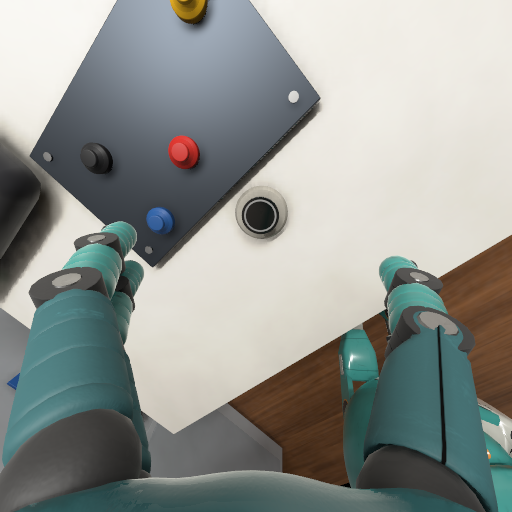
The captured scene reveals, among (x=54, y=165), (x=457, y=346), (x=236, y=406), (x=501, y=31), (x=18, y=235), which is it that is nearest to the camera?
(x=457, y=346)

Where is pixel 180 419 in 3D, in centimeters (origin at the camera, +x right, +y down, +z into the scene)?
(-22.7, 49.2, 69.1)

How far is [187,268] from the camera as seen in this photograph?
50.2 cm

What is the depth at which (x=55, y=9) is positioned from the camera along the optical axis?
0.358m

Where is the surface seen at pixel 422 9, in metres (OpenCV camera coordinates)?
(0.230, -0.341, 0.318)

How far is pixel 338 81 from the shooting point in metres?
0.356

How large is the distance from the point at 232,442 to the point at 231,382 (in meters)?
1.313

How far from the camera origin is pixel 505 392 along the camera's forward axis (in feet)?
4.934

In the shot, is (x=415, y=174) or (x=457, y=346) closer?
(x=457, y=346)

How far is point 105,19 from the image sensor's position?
35.7cm

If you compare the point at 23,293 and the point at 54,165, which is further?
the point at 23,293

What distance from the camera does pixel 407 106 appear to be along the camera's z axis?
0.359 meters

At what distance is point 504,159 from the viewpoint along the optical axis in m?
0.372

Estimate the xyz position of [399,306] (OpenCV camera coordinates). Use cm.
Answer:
(5.6, 2.0, 9.0)

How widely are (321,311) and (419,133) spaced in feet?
1.208

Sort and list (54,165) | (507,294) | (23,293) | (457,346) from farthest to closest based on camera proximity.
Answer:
1. (507,294)
2. (23,293)
3. (54,165)
4. (457,346)

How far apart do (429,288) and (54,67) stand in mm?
604

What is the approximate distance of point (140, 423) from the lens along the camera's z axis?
6.2cm

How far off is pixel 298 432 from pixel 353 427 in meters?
1.616

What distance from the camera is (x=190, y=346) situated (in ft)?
1.911

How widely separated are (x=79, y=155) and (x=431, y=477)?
1.845 feet

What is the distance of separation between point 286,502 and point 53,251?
2.217 feet

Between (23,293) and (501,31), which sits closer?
(501,31)
